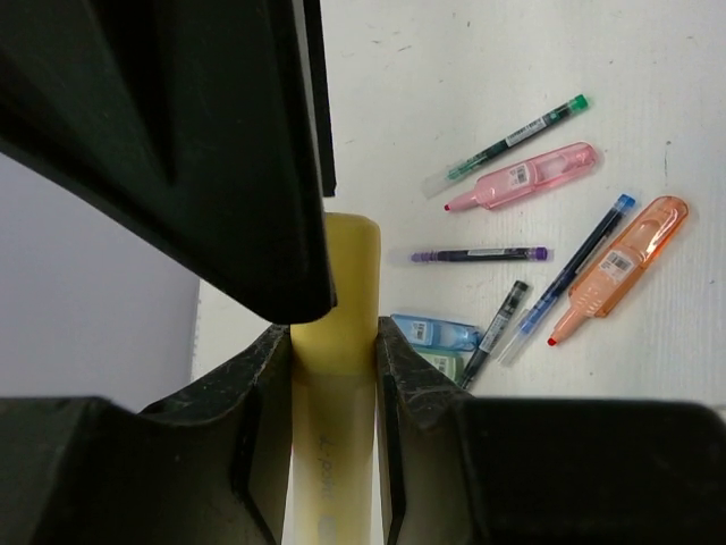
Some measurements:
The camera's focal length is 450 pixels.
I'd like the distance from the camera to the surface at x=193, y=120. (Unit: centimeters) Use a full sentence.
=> The z-distance from the camera to the surface at x=193, y=120 is 6.5 cm.
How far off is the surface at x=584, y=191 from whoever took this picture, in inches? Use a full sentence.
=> Seen from the camera, the surface at x=584, y=191 lies at a depth of 12.0 in.
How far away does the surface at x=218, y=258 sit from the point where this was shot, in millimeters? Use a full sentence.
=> Looking through the camera, the surface at x=218, y=258 is about 76 mm away.
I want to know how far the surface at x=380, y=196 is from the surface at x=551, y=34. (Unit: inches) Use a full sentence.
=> The direct distance between the surface at x=380, y=196 and the surface at x=551, y=34 works out to 7.5 in.
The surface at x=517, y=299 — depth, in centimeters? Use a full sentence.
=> The camera sees the surface at x=517, y=299 at a depth of 32.3 cm.
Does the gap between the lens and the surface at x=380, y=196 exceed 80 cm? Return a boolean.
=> False
